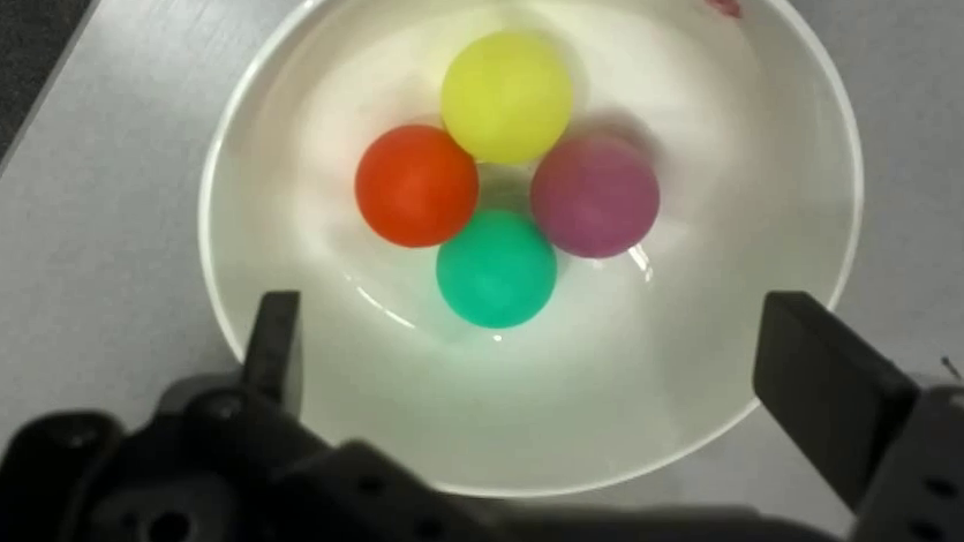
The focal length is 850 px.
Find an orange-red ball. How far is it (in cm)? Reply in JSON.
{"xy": [416, 187], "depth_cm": 25.9}
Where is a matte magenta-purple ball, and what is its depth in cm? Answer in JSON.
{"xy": [596, 197], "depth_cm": 25.7}
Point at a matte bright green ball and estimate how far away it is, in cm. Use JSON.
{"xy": [498, 269], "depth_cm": 26.8}
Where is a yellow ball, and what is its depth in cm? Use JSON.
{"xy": [507, 99], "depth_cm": 24.5}
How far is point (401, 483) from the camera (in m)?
0.092
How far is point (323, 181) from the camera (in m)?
0.283
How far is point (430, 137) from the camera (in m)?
0.262
